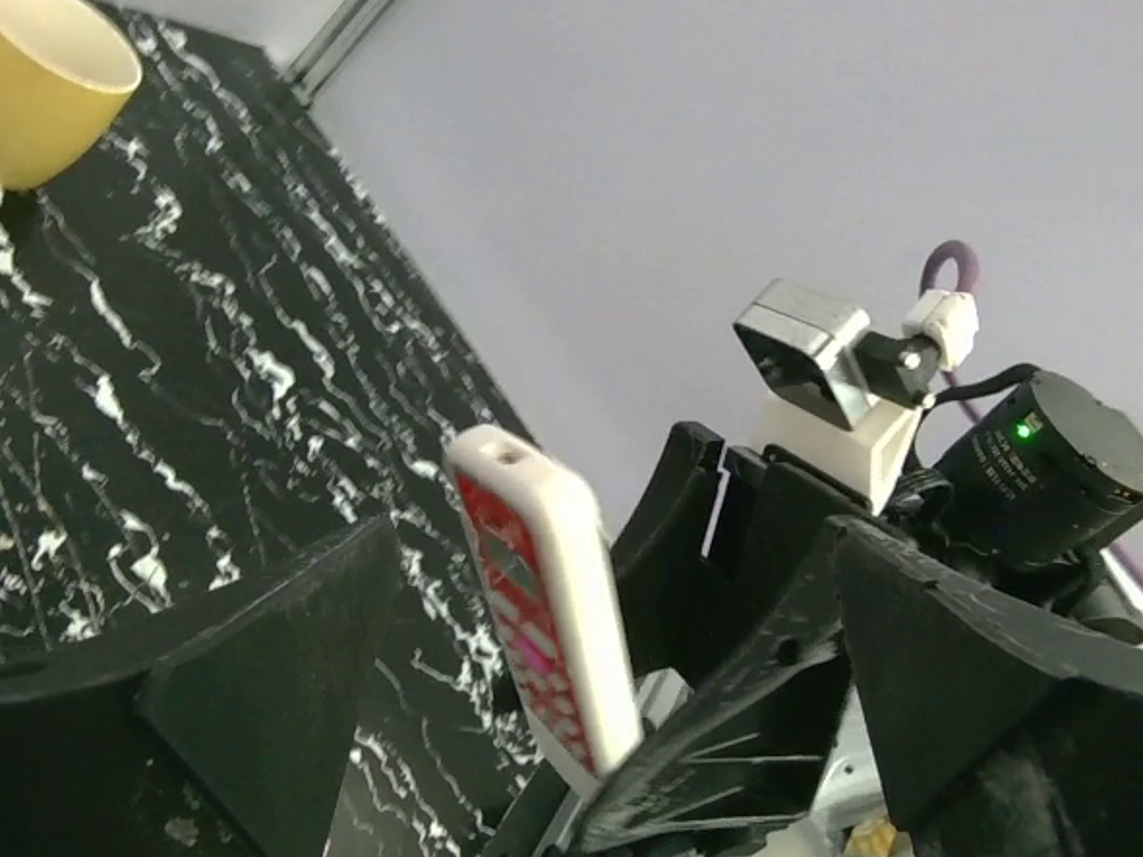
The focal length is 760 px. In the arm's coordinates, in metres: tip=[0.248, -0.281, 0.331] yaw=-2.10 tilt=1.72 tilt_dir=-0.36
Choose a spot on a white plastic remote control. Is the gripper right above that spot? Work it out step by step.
White plastic remote control: pixel (567, 693)
Going straight down, the gripper lands: below the image
Gap right in the image ≈ 0.047 m
Gap up in the image ≈ 0.013 m
Image right, in the arm's axes = (cos(yaw), sin(yaw)) = (cos(-2.10), sin(-2.10)) = (-0.505, -0.863)
Image up, in the arm's axes = (-sin(yaw), cos(yaw)) = (0.863, -0.505)
Move = gap right × image right + gap up × image up = 0.047 × (-0.505, -0.863) + 0.013 × (0.863, -0.505) = (-0.013, -0.047) m
Goal = tip + move = (0.248, -0.281) + (-0.013, -0.047) = (0.235, -0.328) m
Distance to move = √((-0.013)² + (-0.047)²) = 0.049 m
Lined up (within 0.02 m)? 0.049 ≥ 0.02, so no
